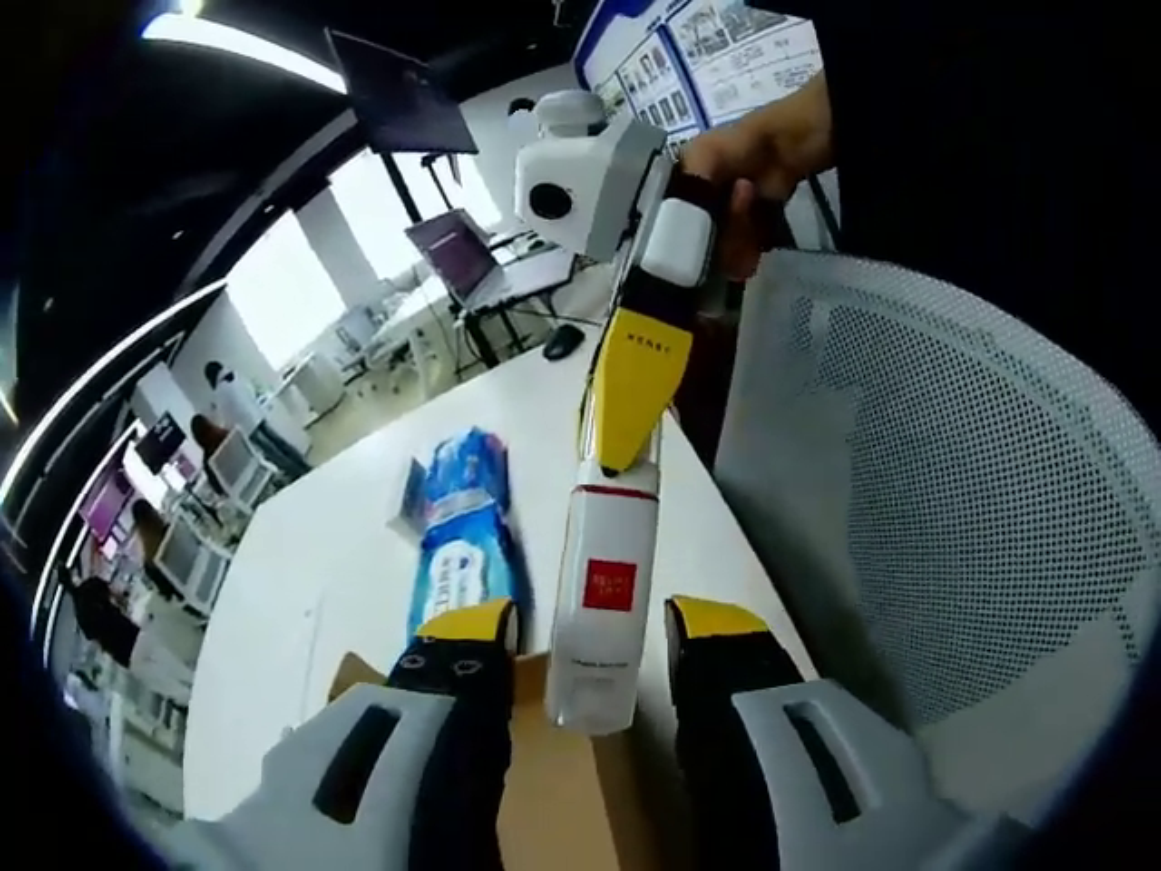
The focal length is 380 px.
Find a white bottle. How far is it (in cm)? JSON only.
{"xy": [608, 592], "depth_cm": 10.4}
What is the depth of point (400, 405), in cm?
299.3
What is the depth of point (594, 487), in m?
0.113
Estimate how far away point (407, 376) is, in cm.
345.5
